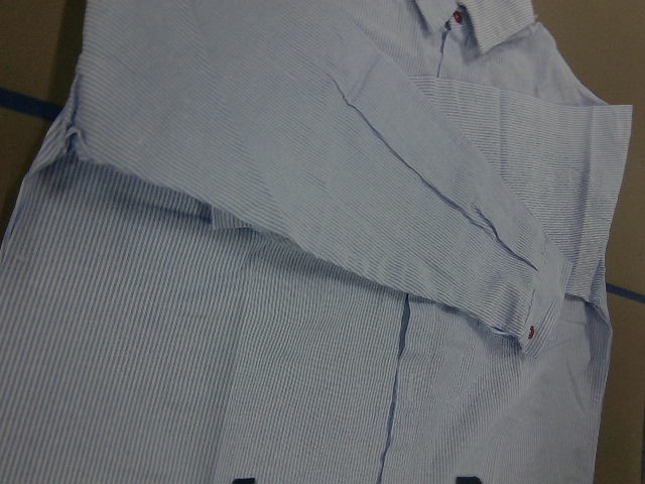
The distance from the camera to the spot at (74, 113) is 248 millimetres.
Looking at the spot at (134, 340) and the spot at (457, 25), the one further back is the spot at (457, 25).
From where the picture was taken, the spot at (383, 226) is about 358 millimetres away.
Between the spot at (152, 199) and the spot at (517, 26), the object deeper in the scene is the spot at (517, 26).
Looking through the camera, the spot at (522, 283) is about 429 millimetres away.
